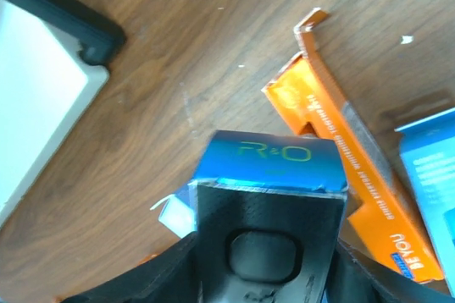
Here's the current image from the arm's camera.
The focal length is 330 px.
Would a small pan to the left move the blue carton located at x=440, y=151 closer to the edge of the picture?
Yes
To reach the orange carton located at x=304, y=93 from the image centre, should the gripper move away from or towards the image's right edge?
Towards
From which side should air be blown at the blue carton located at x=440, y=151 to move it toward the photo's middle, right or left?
Right
